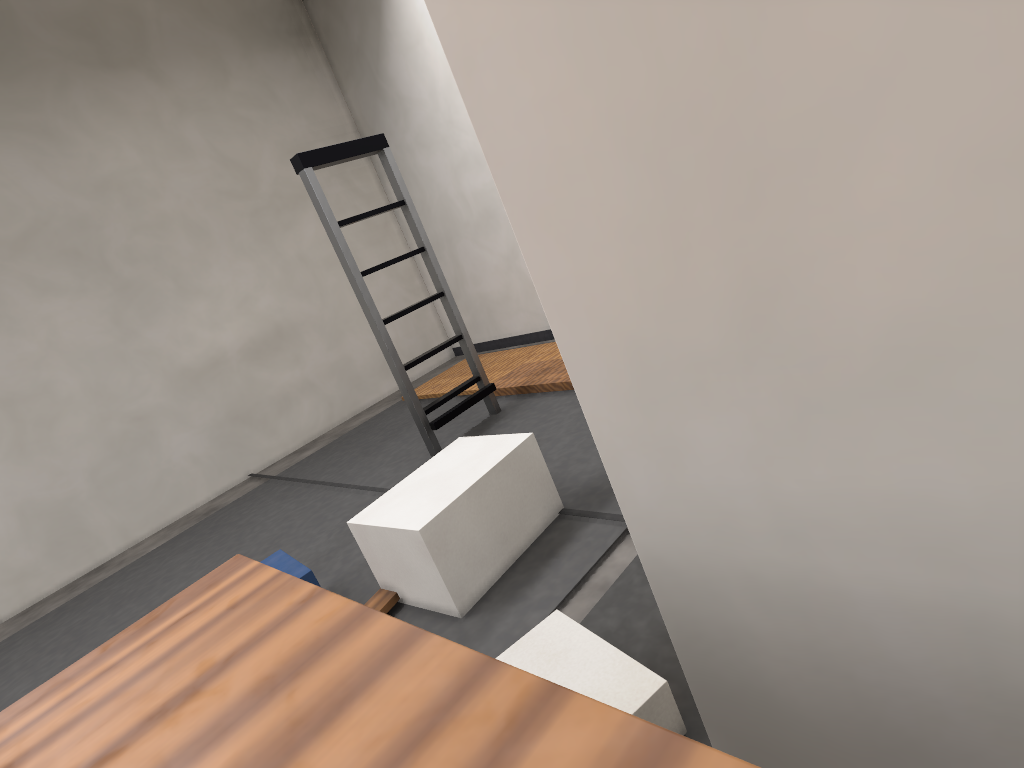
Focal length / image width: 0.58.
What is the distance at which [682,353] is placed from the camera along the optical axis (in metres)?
0.367

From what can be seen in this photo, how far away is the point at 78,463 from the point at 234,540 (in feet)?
4.234

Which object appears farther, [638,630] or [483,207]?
[483,207]

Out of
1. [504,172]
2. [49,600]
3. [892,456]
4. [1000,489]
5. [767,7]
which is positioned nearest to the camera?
[767,7]

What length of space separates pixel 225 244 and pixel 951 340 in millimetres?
4518

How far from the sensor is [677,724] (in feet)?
3.460

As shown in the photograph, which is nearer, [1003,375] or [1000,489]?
[1003,375]

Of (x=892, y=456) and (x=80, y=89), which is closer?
(x=892, y=456)

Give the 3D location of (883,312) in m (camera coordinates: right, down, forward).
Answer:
(0.174, -0.033, 0.284)

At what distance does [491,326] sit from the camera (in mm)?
4893

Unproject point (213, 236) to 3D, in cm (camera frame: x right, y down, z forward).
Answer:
(-201.3, -99.5, 408.4)

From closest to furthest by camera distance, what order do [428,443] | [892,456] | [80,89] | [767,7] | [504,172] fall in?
[767,7] < [892,456] < [504,172] < [428,443] < [80,89]

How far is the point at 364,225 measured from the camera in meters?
4.860

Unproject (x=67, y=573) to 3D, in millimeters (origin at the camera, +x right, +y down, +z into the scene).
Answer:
(-2518, 1074, 3431)

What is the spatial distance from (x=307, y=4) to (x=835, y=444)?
17.941ft

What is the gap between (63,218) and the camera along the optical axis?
11.595 ft

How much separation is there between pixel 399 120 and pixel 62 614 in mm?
3722

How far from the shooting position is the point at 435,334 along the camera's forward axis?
206.74 inches

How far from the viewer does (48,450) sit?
3.413m

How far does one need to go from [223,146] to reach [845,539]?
4.722m

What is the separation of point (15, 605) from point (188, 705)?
402.0 cm

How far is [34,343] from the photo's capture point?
340.4 cm

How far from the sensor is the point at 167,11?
399.0 cm
